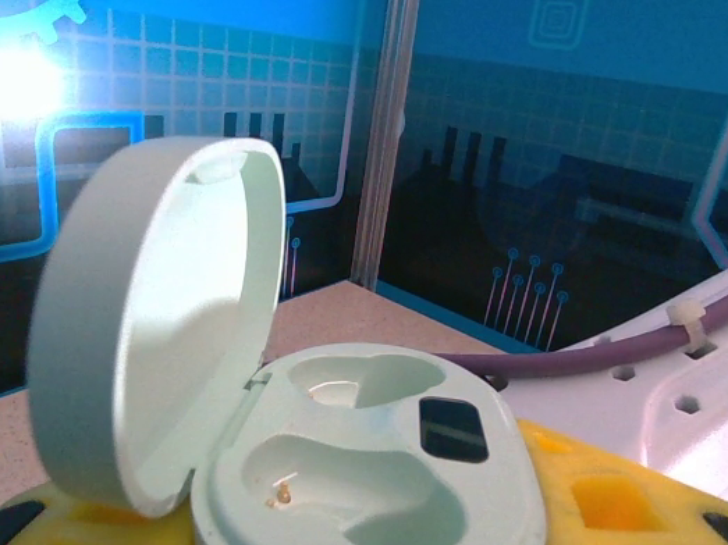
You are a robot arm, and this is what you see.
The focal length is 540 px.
the depth at the spot at column 13, row 93? [centimeters] Answer: 51.5 cm from the camera.
How distant is the spot at column 453, row 148 from the spot at column 682, row 241? [centimeters] Answer: Looks like 36.2 cm.
please estimate depth for the spot at column 251, row 220
[centimeters] Answer: 8.9 cm, roughly.
Which is at less depth: the spot at column 231, row 49 or the spot at column 453, row 148? Answer: That would be the spot at column 231, row 49.
please estimate depth for the spot at column 362, row 421
[centimeters] Answer: Estimated at 7.1 cm.
